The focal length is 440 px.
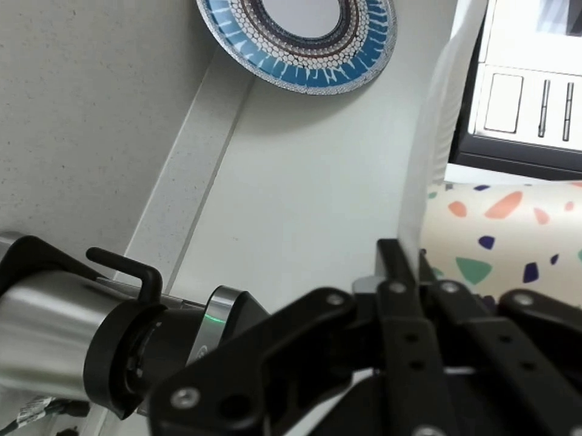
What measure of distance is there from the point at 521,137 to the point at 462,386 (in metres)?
0.39

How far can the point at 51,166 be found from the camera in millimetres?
634

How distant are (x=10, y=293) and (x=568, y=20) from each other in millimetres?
704

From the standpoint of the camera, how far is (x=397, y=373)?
0.275 ft

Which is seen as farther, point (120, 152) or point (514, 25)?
point (120, 152)

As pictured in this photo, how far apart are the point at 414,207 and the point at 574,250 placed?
60 mm

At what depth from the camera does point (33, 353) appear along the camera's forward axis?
0.53 meters

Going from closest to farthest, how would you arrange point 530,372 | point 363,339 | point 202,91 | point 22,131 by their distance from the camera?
point 530,372 < point 363,339 < point 22,131 < point 202,91

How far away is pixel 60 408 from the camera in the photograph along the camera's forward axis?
68.9 cm

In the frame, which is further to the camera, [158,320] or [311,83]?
[311,83]

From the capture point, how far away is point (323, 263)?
784 mm

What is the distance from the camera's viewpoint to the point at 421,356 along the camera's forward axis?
0.09 metres

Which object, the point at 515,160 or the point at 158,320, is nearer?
the point at 515,160

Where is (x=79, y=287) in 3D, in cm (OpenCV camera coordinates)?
(-26.9, 8.9, 58.2)

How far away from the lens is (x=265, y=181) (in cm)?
86.6

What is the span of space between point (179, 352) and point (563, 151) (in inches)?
17.18

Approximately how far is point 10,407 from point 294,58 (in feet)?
2.40

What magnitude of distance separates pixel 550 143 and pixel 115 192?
0.65 m

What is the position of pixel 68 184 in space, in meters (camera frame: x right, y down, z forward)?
(-0.325, -0.049, 0.672)

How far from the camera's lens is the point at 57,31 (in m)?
0.60

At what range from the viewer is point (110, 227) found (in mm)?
784

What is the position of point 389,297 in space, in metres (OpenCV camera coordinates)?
(0.027, 0.022, 0.121)

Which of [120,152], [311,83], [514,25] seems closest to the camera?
[514,25]
